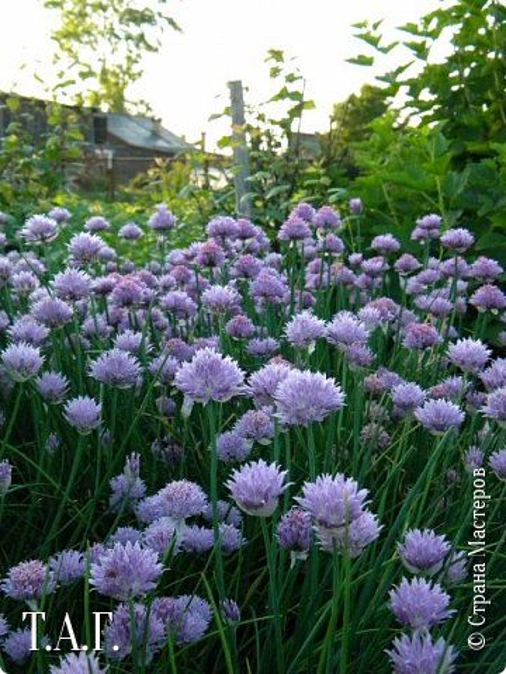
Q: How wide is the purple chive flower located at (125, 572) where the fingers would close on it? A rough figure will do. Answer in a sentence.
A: A grasp on the purple chive flower located at (125, 572) requires a jaw opening of about 4 cm.
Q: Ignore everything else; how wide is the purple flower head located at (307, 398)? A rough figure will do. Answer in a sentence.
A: In reality, the purple flower head located at (307, 398) is 4 cm wide.
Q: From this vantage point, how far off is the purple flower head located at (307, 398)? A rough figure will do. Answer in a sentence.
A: The distance from the camera to the purple flower head located at (307, 398) is 77 cm.
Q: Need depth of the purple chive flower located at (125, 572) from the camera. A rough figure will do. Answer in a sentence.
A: The z-distance from the camera to the purple chive flower located at (125, 572) is 73 cm.
